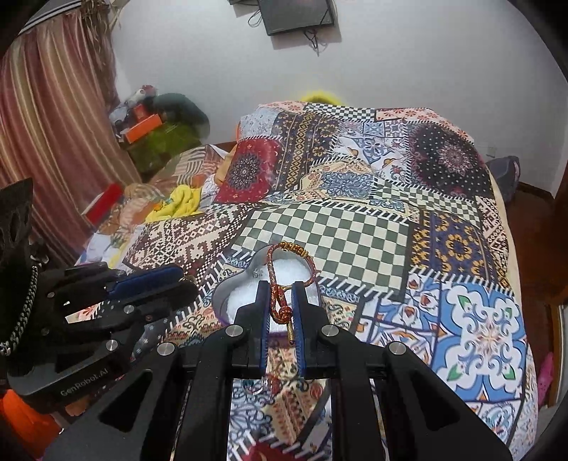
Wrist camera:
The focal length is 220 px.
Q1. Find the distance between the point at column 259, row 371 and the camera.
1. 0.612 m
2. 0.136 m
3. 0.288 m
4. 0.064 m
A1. 4.

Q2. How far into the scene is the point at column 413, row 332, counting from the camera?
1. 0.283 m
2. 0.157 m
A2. 2.

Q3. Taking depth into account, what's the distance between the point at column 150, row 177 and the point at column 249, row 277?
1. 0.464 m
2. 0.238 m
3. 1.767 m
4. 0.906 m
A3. 3.

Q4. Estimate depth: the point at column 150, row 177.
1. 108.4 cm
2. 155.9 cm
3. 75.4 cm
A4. 2.

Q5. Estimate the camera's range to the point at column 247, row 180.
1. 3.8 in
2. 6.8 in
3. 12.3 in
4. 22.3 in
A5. 4.

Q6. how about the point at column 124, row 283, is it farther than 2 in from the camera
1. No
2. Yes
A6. 2.

